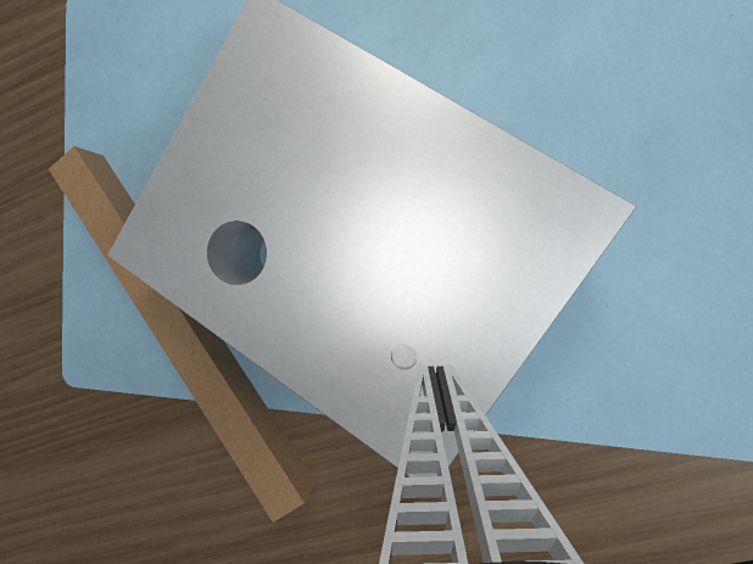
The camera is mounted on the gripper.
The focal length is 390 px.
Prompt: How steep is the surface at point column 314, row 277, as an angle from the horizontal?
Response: 0 degrees

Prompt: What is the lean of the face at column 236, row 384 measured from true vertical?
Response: 1 degree

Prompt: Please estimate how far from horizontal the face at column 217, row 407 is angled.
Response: 0 degrees

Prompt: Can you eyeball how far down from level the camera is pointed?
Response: 82 degrees

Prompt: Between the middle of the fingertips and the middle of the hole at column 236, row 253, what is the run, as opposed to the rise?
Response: 9.9 centimeters

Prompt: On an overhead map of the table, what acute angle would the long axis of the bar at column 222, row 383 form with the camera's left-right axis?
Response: 55 degrees

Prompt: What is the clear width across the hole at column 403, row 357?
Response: 1.1 centimeters

